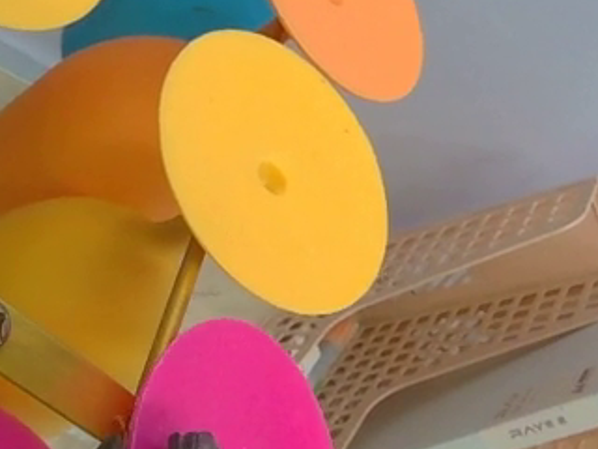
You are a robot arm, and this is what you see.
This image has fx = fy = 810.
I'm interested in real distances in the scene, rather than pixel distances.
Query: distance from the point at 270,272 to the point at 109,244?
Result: 6.9 centimetres
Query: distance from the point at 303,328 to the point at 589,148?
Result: 29.1 centimetres
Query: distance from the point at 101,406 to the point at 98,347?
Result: 7.4 centimetres
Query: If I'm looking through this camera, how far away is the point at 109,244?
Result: 23.2 centimetres
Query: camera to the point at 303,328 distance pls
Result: 68.0 centimetres
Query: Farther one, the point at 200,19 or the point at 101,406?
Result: the point at 200,19
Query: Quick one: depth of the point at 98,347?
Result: 22.2 centimetres
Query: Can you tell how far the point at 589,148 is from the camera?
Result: 73.1 centimetres
